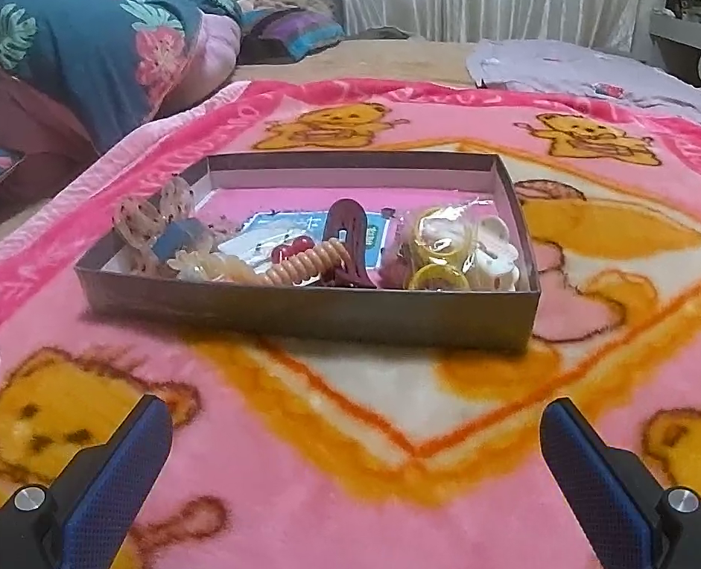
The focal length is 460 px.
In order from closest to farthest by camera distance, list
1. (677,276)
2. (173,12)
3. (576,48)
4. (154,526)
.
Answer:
(154,526)
(677,276)
(173,12)
(576,48)

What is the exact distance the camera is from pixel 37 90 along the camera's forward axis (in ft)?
1.561

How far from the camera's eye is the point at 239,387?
0.774ft

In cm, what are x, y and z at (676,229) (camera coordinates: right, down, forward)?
(30.7, -5.1, 34.8)

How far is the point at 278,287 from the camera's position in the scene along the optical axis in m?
0.247

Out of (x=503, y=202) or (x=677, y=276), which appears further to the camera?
(x=503, y=202)

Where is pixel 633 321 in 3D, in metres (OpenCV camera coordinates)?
(0.185, 0.025, 0.257)

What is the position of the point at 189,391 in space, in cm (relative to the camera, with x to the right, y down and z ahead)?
(-8.8, 5.9, 23.4)

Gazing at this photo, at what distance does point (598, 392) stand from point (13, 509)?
24.9cm

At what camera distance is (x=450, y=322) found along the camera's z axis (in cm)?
24.4

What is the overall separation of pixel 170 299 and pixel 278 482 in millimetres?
141

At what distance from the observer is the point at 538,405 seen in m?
0.212

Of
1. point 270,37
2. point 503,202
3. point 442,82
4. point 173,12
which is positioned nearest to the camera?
point 503,202

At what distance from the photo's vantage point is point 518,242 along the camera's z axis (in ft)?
0.963

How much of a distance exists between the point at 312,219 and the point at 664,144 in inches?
21.42

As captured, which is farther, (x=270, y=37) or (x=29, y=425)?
(x=270, y=37)

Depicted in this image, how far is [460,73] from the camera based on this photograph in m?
0.989

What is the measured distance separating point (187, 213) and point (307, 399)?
0.211 meters

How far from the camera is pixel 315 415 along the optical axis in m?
0.217

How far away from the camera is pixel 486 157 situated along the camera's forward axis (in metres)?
0.409

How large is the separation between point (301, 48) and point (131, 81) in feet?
2.806

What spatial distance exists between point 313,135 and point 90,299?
39.8 centimetres

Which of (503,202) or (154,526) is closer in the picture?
(154,526)
